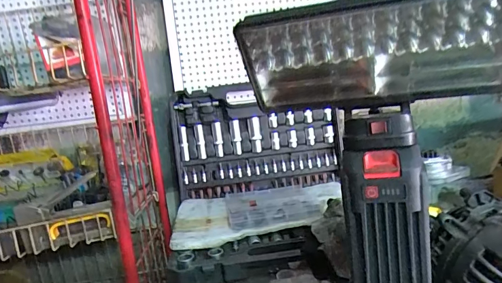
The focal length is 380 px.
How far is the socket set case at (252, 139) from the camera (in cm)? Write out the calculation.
Edges: (173, 146), (336, 125)
Real size ≈ 38.4 cm
Apparent size = √((336 − 173)² + (146 − 125)²) = 164 px
Distance from the camera = focal length × real size ÷ apparent size = 380 × 38.4 ÷ 164 = 89.0 cm
